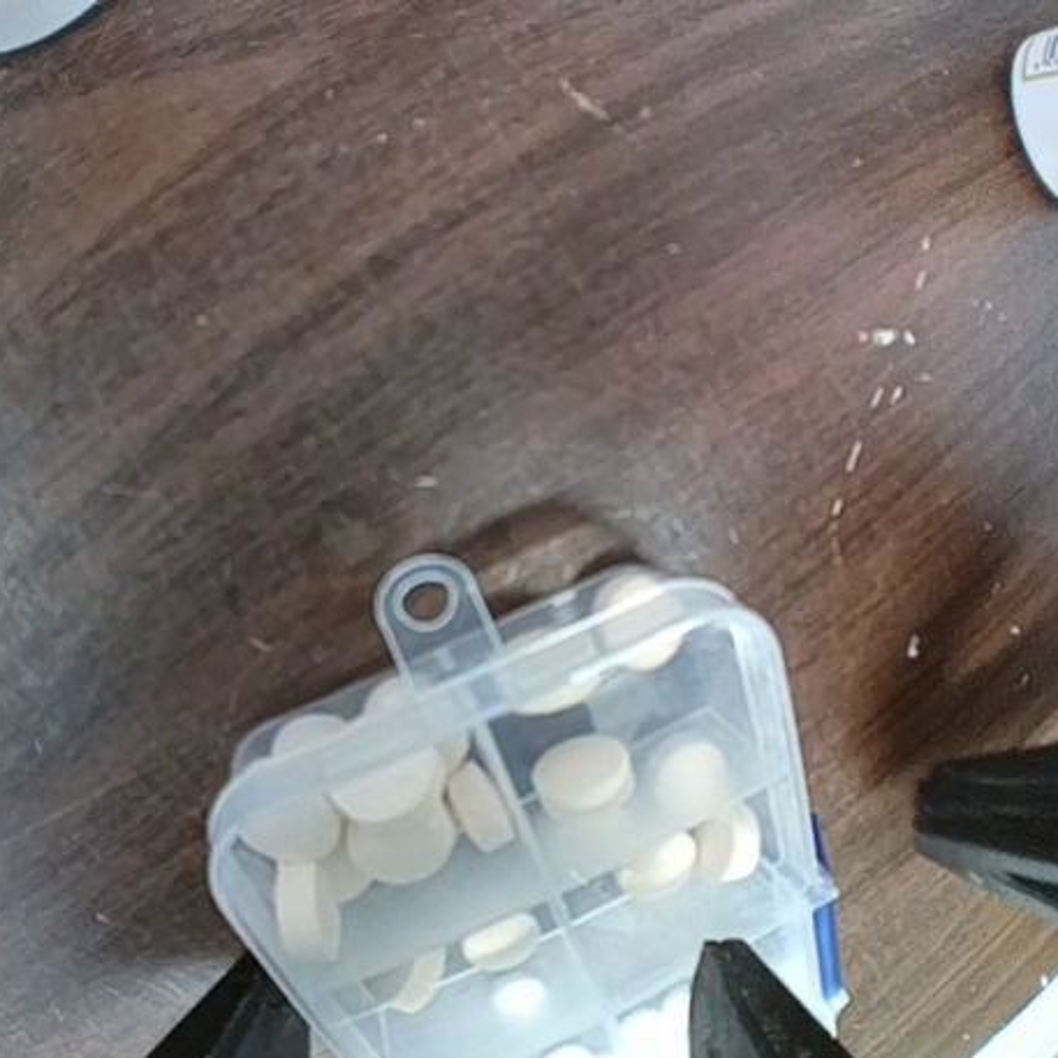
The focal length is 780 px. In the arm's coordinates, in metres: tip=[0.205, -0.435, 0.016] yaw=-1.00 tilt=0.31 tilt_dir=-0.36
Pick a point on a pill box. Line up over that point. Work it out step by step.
Pill box: at (487, 920)
Spot straight below the gripper: (492, 965)
Offset right in the image ≈ -0.002 m
Offset up in the image ≈ 0.013 m
Image right, in the arm's axes = (cos(yaw), sin(yaw)) = (cos(-1.00), sin(-1.00)) = (0.540, -0.841)
Image up, in the arm's axes = (-sin(yaw), cos(yaw)) = (0.841, 0.540)
Move = offset right · image right + offset up · image up = -0.002 · (0.540, -0.841) + 0.013 · (0.841, 0.540) = (0.010, 0.009) m
Goal = tip + move = (0.205, -0.435) + (0.010, 0.009) = (0.215, -0.426) m
Distance to move = √(0.010² + 0.009²) = 0.013 m
Lined up already (within 0.02 m)? 0.013 < 0.02, so yes
